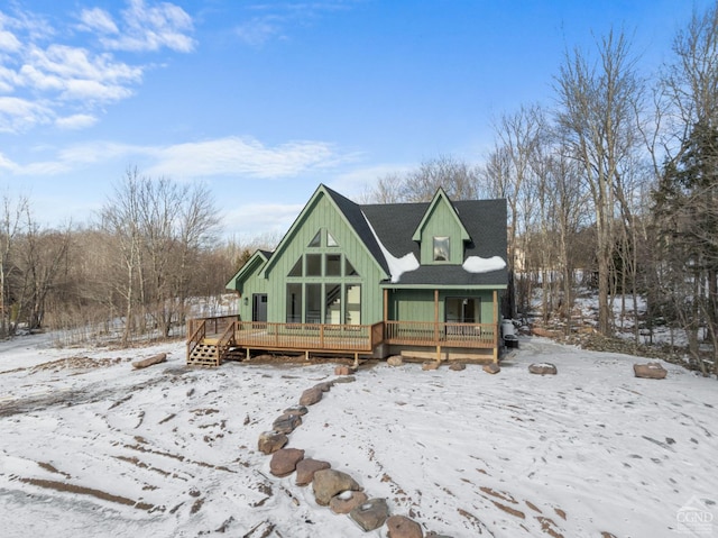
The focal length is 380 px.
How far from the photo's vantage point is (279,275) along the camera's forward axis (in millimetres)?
15477

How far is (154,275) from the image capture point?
2514 cm

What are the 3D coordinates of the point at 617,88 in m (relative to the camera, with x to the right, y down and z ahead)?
(14.00, -9.78, 20.70)

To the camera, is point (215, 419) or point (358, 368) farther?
point (358, 368)

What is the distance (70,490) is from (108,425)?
262cm

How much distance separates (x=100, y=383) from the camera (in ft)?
40.0

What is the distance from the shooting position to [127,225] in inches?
1011

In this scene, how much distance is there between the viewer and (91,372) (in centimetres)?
1400

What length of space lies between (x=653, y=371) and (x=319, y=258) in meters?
11.5

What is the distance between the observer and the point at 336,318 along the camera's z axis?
1516cm

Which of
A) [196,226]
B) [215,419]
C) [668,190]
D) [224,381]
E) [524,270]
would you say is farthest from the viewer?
[524,270]

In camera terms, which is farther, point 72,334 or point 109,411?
point 72,334

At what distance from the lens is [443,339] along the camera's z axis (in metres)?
14.1

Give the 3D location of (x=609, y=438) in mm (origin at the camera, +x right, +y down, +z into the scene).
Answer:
(4861, 3284, 7414)

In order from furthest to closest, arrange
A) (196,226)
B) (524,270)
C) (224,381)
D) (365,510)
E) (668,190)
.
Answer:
(524,270) > (196,226) > (668,190) > (224,381) > (365,510)

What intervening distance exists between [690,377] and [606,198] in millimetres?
13132

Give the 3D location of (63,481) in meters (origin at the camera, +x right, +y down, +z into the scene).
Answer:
(-5.08, 3.64, 6.57)

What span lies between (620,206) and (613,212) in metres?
0.50

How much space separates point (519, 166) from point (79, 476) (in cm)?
3076

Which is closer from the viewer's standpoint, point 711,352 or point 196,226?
point 711,352

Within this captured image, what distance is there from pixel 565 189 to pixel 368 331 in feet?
65.3

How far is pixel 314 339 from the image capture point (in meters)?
14.1

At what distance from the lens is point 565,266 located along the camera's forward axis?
23375 millimetres
